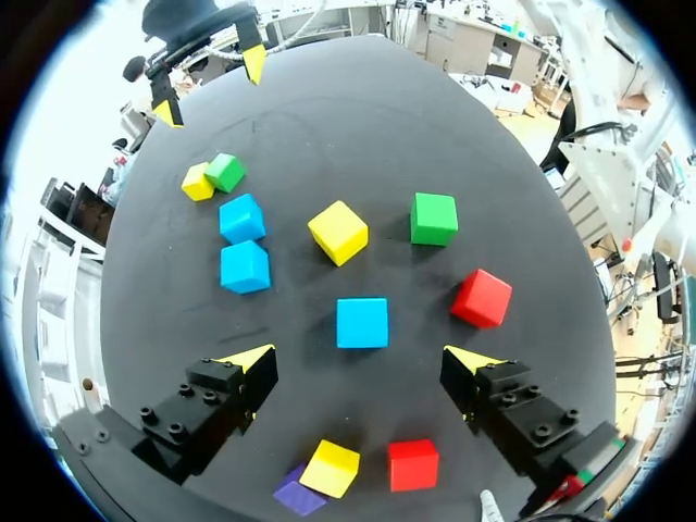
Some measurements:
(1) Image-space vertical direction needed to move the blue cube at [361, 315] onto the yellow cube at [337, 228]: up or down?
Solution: up
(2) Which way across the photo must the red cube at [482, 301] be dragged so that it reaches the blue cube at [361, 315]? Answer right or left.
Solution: left
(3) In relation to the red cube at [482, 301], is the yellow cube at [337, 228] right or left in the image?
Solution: left
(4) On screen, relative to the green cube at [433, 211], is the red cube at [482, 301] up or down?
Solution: down
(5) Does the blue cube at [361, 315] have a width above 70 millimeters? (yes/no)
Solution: No
